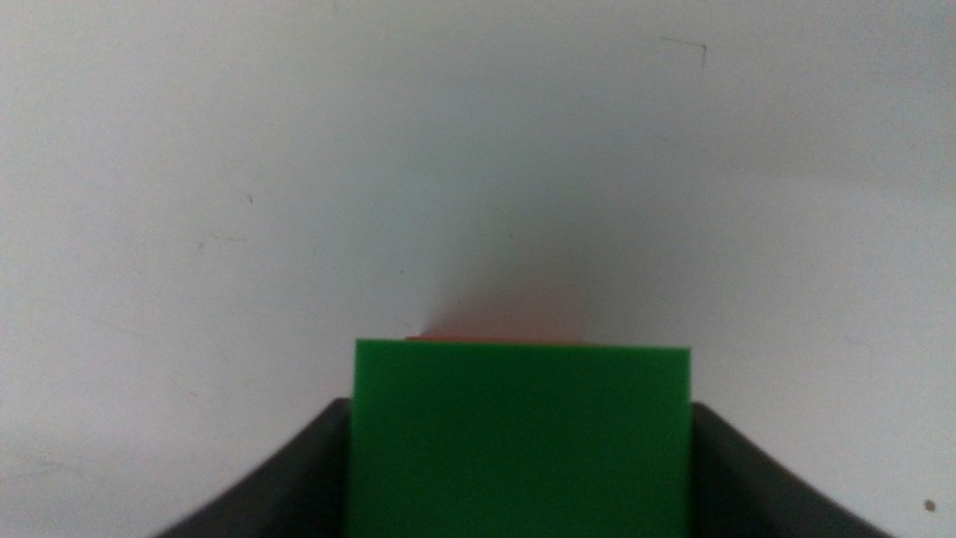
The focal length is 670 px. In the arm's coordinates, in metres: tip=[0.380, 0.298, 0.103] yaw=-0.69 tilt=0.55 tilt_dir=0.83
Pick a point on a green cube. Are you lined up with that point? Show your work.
Green cube: pixel (522, 434)
Going straight down, the gripper lands at: (509, 454)
Offset right in the image: about 0.000 m
Offset up in the image: about 0.005 m
Image right, in the arm's axes = (cos(yaw), sin(yaw)) = (cos(-0.69), sin(-0.69)) = (0.771, -0.637)
Image up, in the arm's axes = (-sin(yaw), cos(yaw)) = (0.637, 0.771)
Move = offset right * image right + offset up * image up = 0.000 * (0.771, -0.637) + 0.005 * (0.637, 0.771) = (0.003, 0.004) m
Goal = tip + move = (0.380, 0.298) + (0.003, 0.004) = (0.383, 0.302) m
Distance to move = sqrt(0.003^2 + 0.004^2) = 0.005 m
Lined up (within 0.02 m)? 0.005 < 0.02, so yes
